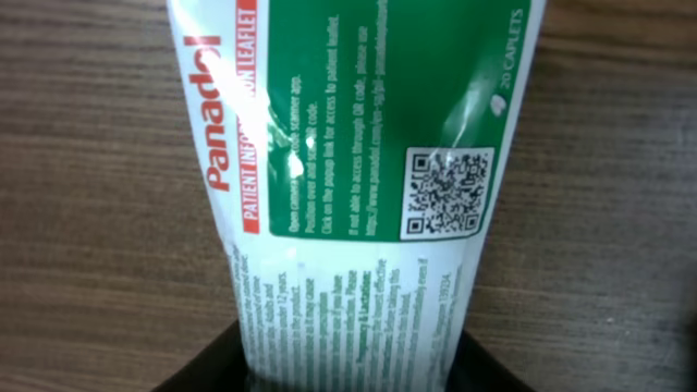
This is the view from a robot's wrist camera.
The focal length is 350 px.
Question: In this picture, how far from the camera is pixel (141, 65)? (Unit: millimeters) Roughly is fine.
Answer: In camera coordinates, pixel (141, 65) has a depth of 88mm.

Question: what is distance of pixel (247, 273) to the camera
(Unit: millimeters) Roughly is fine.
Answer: Along the camera's viewing axis, pixel (247, 273) is 60mm out.

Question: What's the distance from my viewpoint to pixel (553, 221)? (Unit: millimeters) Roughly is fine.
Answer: The distance from the camera to pixel (553, 221) is 87mm.

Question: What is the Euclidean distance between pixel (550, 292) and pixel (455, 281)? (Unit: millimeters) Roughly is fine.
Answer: Going straight from pixel (550, 292) to pixel (455, 281) covers 49mm.

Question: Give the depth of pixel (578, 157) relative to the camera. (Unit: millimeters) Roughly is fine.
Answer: From the lens, pixel (578, 157) is about 81mm away.

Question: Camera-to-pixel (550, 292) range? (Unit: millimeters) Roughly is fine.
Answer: Seen from the camera, pixel (550, 292) lies at a depth of 93mm.

